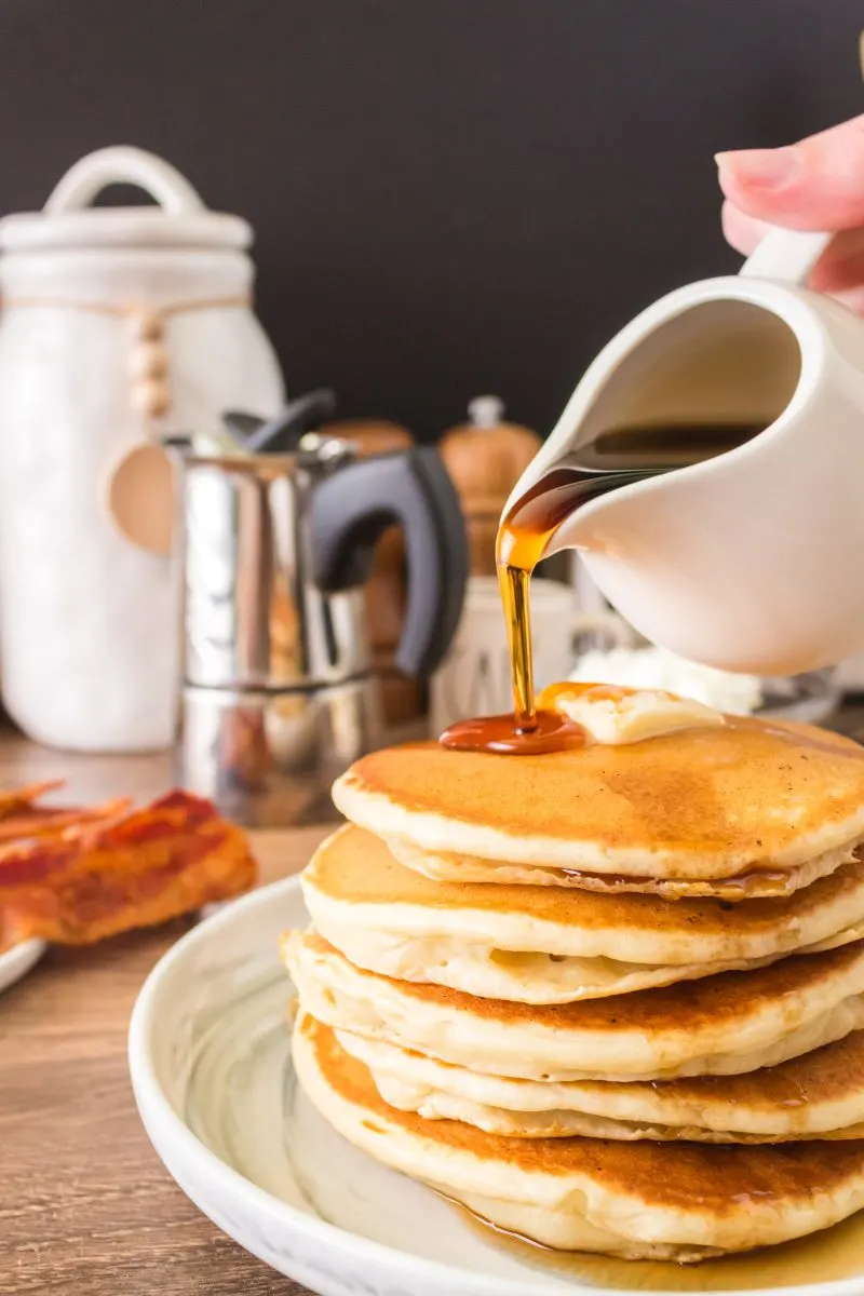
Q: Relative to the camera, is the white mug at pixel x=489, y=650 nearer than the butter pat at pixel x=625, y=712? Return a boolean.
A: False
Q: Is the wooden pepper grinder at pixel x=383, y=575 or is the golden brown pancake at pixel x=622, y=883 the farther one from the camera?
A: The wooden pepper grinder
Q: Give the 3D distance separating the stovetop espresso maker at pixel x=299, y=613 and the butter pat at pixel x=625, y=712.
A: 0.240 m
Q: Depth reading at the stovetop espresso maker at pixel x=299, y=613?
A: 0.682 m
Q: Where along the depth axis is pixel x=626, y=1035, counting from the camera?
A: 0.413 m
